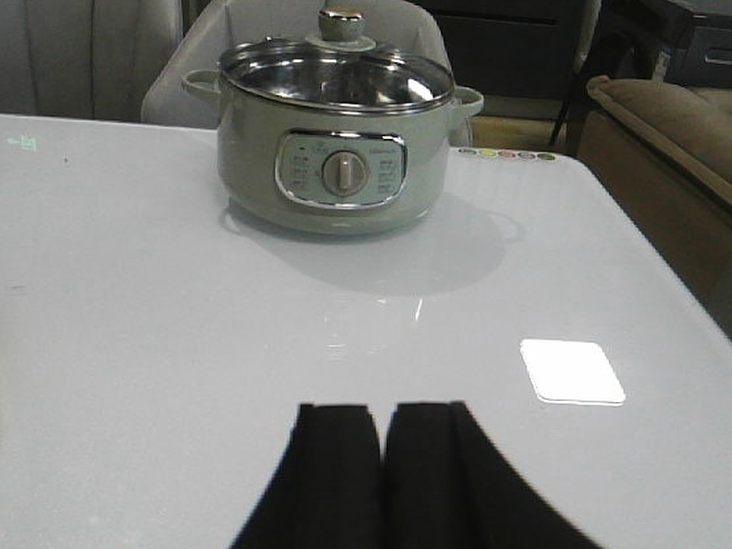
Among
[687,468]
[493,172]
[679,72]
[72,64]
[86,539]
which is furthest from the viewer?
[679,72]

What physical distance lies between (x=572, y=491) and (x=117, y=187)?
1.847 feet

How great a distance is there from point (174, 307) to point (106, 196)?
0.752 ft

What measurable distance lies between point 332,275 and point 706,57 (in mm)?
1557

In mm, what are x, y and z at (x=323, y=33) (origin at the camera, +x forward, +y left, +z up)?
(652, 42, 239)

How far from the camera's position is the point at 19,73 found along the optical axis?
1.467 metres

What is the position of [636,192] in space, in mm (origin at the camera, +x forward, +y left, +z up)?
(1480, -613, 186)

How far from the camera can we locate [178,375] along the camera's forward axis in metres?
0.472

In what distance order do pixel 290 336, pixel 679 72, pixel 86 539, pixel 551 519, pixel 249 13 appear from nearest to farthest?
1. pixel 551 519
2. pixel 86 539
3. pixel 290 336
4. pixel 249 13
5. pixel 679 72

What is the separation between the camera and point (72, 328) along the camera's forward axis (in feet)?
1.678

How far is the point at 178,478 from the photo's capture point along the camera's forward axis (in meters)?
0.395

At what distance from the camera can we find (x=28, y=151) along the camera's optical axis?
0.785 meters

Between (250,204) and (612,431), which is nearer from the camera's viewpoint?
(612,431)

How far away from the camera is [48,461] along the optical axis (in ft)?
1.318

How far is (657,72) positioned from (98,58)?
1423 mm

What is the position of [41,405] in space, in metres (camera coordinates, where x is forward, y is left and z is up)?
(0.439, 0.215, -0.087)

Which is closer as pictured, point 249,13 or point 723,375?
point 723,375

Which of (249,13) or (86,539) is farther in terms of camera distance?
(249,13)

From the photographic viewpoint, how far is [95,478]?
0.393 m

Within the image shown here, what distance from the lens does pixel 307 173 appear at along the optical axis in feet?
1.966

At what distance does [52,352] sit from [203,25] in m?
0.651

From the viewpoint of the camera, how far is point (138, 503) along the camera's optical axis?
14.96 inches

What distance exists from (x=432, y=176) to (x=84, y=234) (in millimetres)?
345
